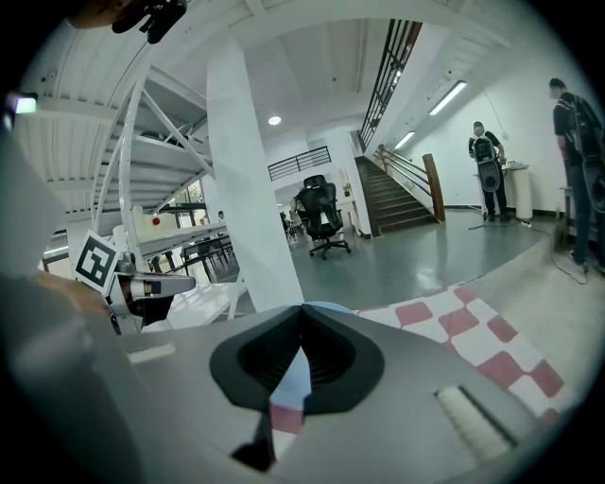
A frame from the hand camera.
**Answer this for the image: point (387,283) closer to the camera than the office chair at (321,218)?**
yes

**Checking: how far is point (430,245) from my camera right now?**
1.36 m from the camera.

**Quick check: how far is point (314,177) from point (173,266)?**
Looks like 5.72 m.

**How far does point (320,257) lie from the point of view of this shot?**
The depth is 2.15 m.

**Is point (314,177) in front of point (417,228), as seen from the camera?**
yes

